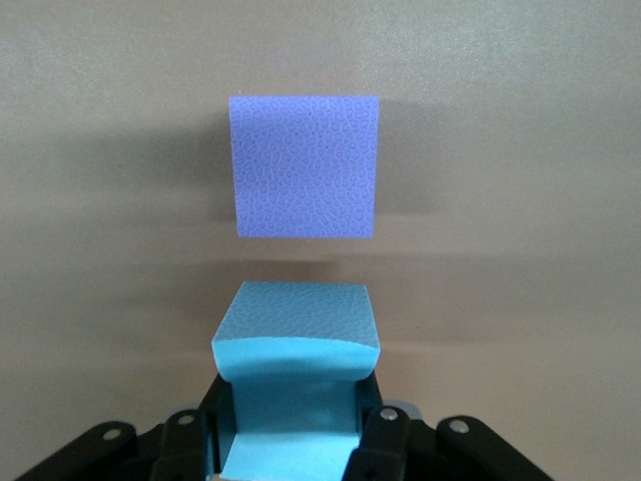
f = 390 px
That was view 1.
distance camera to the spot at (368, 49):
19.8 centimetres
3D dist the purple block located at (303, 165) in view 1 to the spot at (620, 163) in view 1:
18.4 centimetres
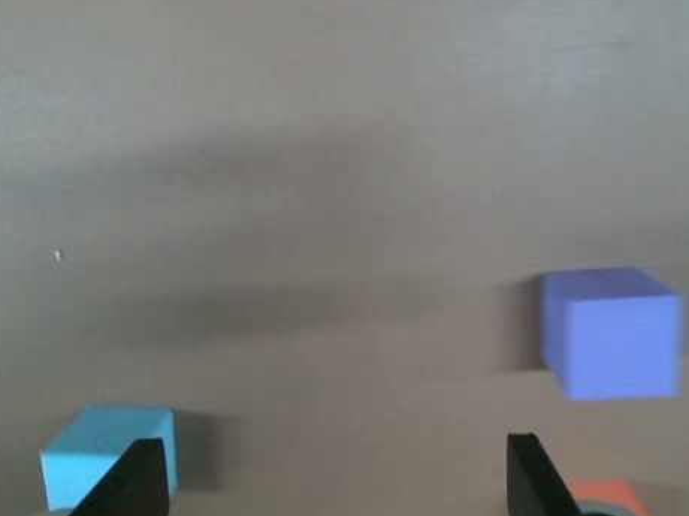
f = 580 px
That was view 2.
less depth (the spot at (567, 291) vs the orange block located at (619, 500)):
The spot at (567, 291)
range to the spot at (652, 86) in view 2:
33.5 centimetres
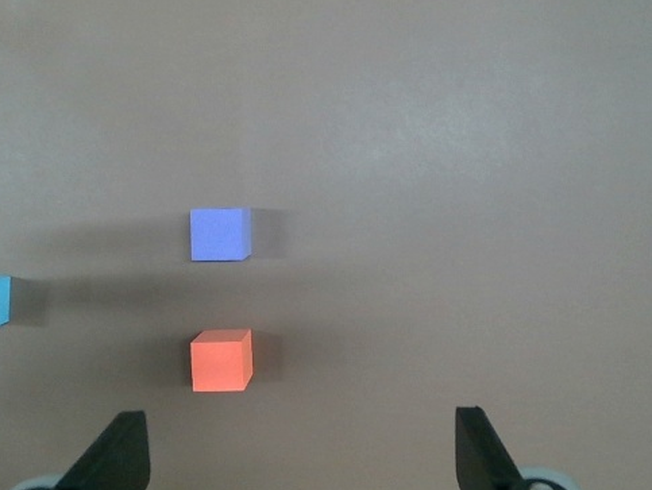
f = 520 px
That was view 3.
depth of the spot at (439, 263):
66.3 centimetres
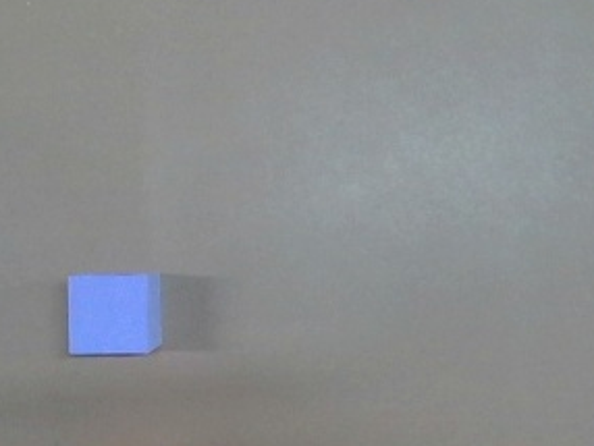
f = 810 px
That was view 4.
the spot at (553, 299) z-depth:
65.7 centimetres
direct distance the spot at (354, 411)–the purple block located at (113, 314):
21.4 centimetres
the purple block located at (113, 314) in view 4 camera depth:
60.1 centimetres
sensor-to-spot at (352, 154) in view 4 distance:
66.3 centimetres
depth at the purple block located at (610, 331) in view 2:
31.3 centimetres
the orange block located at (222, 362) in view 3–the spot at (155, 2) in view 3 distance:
45.2 centimetres
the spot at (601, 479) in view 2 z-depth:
40.9 centimetres
